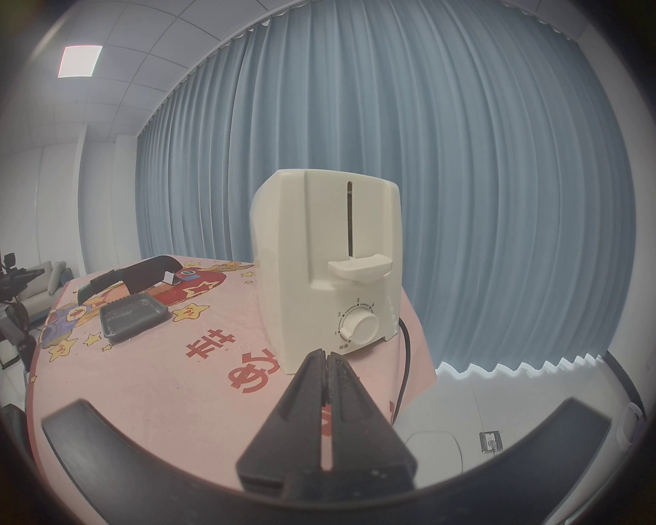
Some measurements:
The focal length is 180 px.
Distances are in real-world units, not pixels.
As the crow flies, the point at 335,256 to the point at 314,107 is 43.9 inches.
The point at 439,255 lies at roughly 32.0 inches from the camera.
Comparing the point at 226,168 and the point at 335,256, the smaller distance from the camera belongs to the point at 335,256.
The range from the camera to the point at 303,267 is 4.7 inches.
In this image, the depth of the point at 367,180 is roughly 5.3 inches.
